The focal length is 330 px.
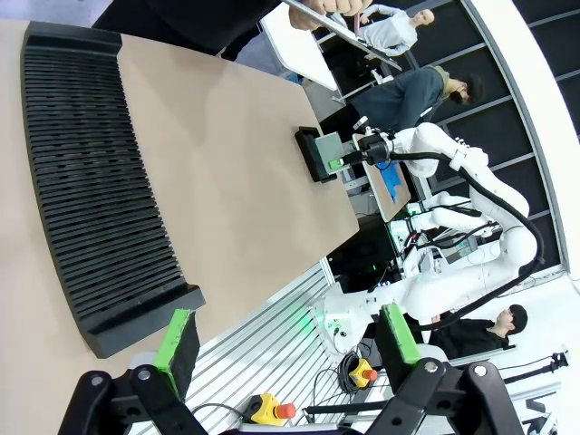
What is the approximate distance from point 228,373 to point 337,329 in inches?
18.45

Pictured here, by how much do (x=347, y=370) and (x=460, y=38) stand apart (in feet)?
15.06

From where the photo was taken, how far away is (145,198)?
45.2cm

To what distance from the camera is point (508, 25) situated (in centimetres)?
311.4

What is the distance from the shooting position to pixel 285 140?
93.3 cm

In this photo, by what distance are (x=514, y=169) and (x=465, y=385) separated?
4942 mm

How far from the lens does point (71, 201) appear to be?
0.35m

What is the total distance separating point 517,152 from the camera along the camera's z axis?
12.340 ft

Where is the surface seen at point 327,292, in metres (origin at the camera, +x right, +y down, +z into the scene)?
(0.133, 0.243, 1.123)

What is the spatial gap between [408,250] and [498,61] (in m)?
3.42

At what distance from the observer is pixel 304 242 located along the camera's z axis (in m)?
0.84

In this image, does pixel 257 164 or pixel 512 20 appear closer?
pixel 257 164

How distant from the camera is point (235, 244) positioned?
62.1cm

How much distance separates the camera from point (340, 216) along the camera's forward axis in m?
1.08

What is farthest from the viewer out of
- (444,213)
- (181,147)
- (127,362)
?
(444,213)

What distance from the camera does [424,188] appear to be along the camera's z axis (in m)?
4.35

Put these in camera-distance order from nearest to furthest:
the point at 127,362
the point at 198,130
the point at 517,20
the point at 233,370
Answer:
the point at 127,362
the point at 198,130
the point at 233,370
the point at 517,20

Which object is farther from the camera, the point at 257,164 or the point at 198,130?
the point at 257,164

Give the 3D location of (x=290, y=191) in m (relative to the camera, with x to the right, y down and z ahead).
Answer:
(0.002, -0.081, 0.860)

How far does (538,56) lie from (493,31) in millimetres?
714

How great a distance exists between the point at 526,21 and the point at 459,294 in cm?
449.8

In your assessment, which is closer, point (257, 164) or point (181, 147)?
point (181, 147)

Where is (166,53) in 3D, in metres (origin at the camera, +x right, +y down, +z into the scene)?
(-0.264, -0.361, 0.606)
